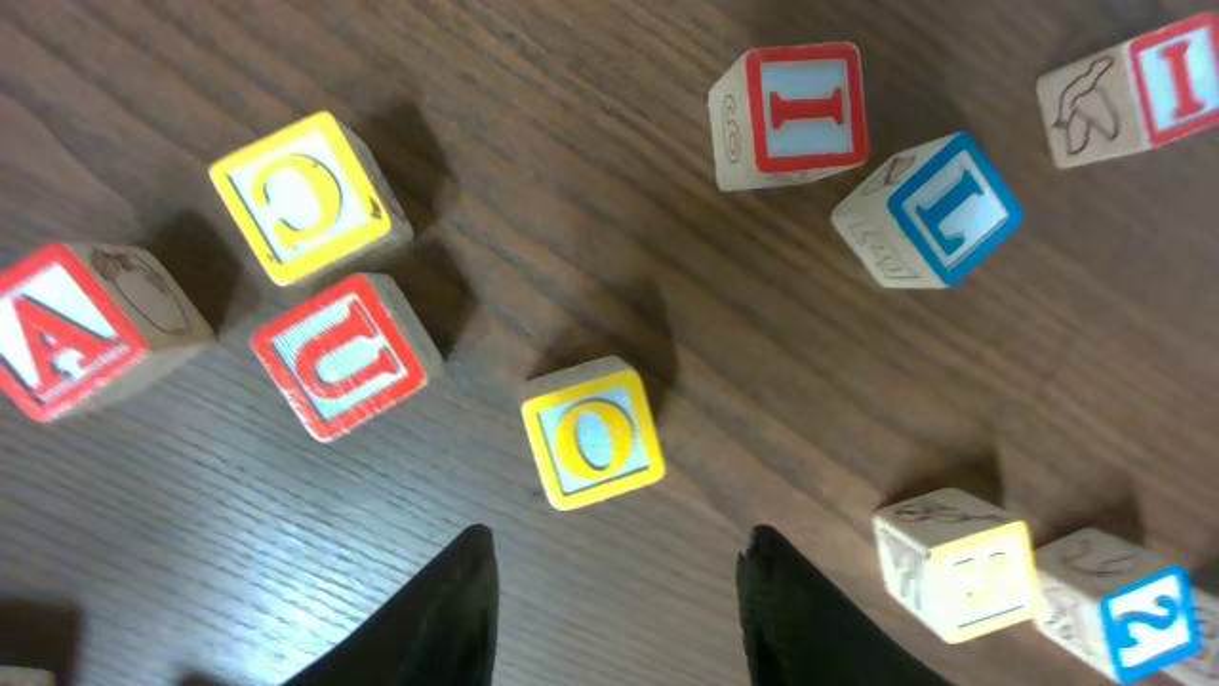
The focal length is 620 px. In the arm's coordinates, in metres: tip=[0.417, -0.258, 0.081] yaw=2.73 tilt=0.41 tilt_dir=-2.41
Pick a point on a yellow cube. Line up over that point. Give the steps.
Yellow cube: at (591, 427)
Going straight down, the gripper lands at: (568, 464)
Error right in the picture ≈ 0.005 m
Error up in the picture ≈ 0.009 m
Picture right, in the arm's axes = (cos(yaw), sin(yaw)) = (cos(2.73), sin(2.73)) = (-0.916, 0.400)
Picture up, in the arm's axes = (-sin(yaw), cos(yaw)) = (-0.400, -0.916)
Move = error right * picture right + error up * picture up = 0.005 * (-0.916, 0.400) + 0.009 * (-0.400, -0.916) = (-0.008, -0.006) m
Goal = tip + move = (0.417, -0.258) + (-0.008, -0.006) = (0.409, -0.264) m
Distance to move = sqrt((-0.008)^2 + (-0.006)^2) = 0.010 m
Lined up to begin with (within 0.02 m)? 0.010 < 0.02, so yes
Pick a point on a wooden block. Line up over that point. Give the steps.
Wooden block: at (301, 187)
Going straight down, the gripper lands at: (568, 464)
Error right in the picture ≈ -0.059 m
Error up in the picture ≈ 0.064 m
Picture right, in the arm's axes = (cos(yaw), sin(yaw)) = (cos(2.73), sin(2.73)) = (-0.916, 0.400)
Picture up, in the arm's axes = (-sin(yaw), cos(yaw)) = (-0.400, -0.916)
Move = error right * picture right + error up * picture up = -0.059 * (-0.916, 0.400) + 0.064 * (-0.400, -0.916) = (0.028, -0.082) m
Goal = tip + move = (0.417, -0.258) + (0.028, -0.082) = (0.445, -0.340) m
Distance to move = sqrt(0.028^2 + (-0.082)^2) = 0.087 m
Lined up to begin with (within 0.02 m)? 0.087 >= 0.02, so no
